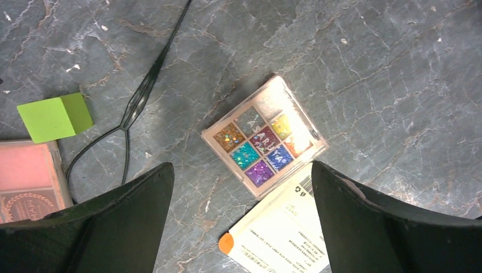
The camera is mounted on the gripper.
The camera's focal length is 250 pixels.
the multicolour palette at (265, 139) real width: 7 centimeters
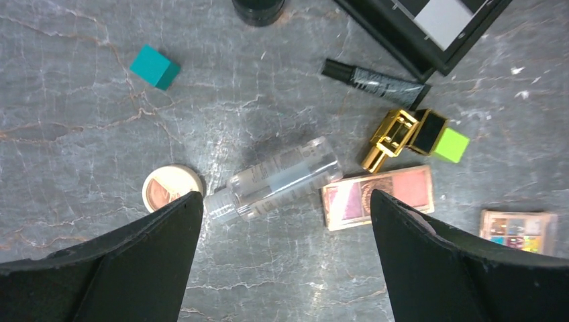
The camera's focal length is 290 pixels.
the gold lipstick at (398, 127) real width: 3 centimeters
